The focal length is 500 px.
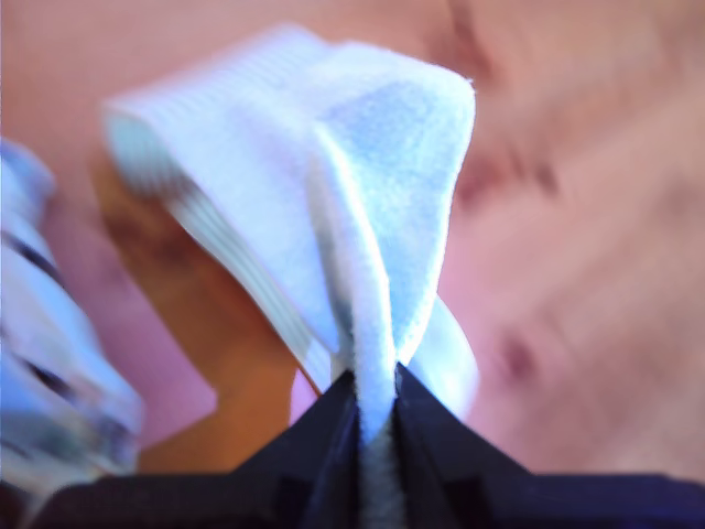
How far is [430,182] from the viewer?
0.524 feet

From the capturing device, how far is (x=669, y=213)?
293mm

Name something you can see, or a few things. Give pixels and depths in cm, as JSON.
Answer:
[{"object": "table", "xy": [573, 277], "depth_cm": 26.1}, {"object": "sock", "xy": [364, 198], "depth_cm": 15.0}]

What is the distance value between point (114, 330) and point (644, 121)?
31.3cm

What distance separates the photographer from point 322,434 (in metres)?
0.092

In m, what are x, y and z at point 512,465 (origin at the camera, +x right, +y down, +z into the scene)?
(0.025, 0.032, 0.081)

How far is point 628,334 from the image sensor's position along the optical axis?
0.861 feet

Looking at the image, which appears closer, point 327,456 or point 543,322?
point 327,456

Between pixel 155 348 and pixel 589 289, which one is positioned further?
pixel 589 289

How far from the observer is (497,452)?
8.8cm

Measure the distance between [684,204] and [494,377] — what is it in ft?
0.560

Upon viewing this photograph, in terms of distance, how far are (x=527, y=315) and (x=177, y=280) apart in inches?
6.46

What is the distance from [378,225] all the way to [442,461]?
0.254 ft

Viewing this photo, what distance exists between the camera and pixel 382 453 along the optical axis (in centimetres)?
10.0

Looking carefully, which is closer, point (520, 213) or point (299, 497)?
point (299, 497)

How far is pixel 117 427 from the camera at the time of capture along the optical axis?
179 mm

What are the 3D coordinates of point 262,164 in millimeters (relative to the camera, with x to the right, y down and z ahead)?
(-32, -35, 166)

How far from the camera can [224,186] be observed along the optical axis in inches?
6.53
